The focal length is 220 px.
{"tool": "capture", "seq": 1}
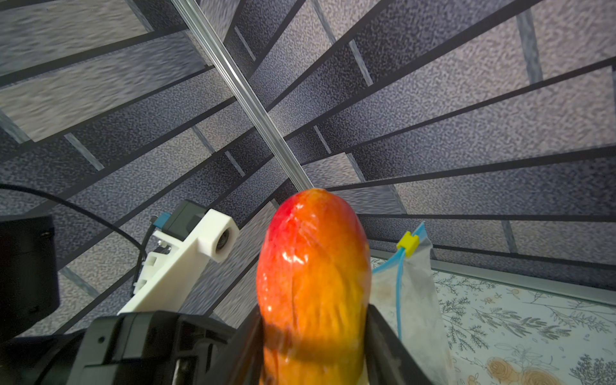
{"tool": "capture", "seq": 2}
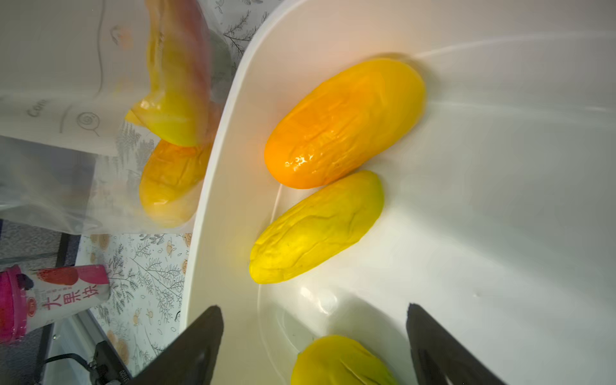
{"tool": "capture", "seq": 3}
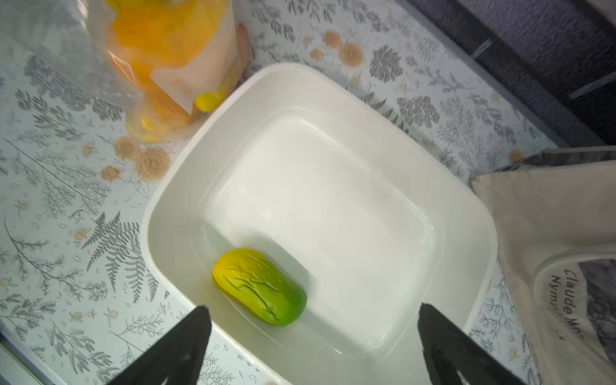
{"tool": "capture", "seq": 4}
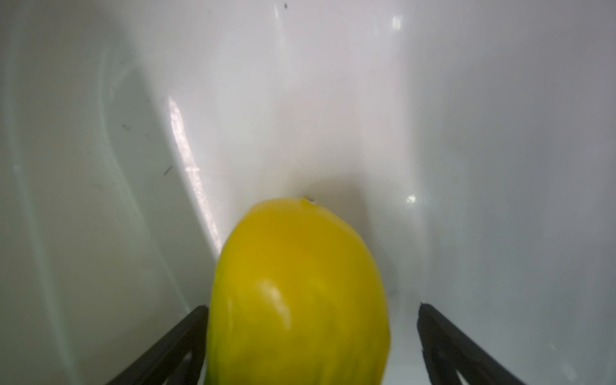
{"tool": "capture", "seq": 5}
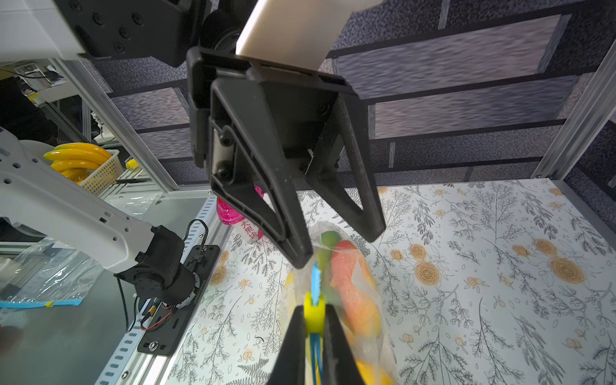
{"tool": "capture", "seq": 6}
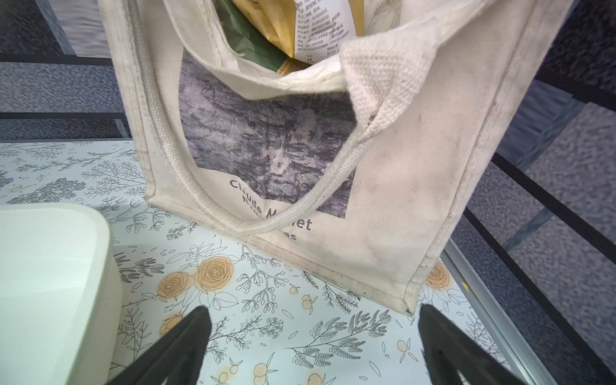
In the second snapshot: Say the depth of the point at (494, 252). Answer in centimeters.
I'd say 14.0 cm.
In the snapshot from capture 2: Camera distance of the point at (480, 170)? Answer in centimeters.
I'd estimate 14.3 cm.
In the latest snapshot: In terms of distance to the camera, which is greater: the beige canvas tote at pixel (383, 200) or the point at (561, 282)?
The farther one is the point at (561, 282).
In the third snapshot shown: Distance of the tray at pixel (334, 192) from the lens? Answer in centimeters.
That's 32.7 cm.
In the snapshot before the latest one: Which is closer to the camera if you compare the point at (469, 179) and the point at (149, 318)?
Closer: the point at (149, 318)
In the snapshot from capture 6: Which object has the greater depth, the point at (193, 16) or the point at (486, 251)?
I'd go with the point at (486, 251).
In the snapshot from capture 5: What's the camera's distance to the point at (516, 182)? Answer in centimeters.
Approximately 46.7 cm.
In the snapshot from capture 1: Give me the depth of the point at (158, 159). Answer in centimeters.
46.0 cm, roughly.
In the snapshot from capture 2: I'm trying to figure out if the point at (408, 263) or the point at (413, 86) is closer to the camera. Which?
The closer one is the point at (413, 86).
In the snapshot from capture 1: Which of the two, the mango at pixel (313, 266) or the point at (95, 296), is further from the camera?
the point at (95, 296)
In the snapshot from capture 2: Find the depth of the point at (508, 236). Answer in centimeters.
Around 13.7 cm.
